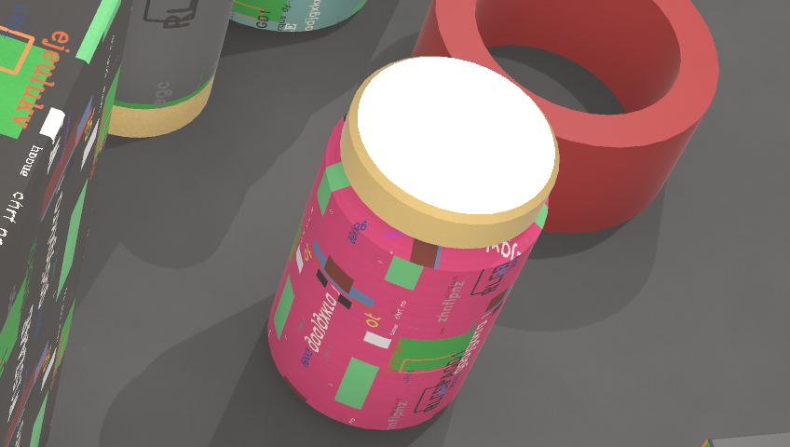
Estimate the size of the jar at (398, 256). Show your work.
Real size ≈ 12.1 cm
Edge pixels: (321, 412), (491, 71)
Size in pixels = √((491 − 321)² + (412 − 71)²) = 381 px
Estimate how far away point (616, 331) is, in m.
0.617
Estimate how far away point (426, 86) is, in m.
0.509
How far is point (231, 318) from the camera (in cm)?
58.0
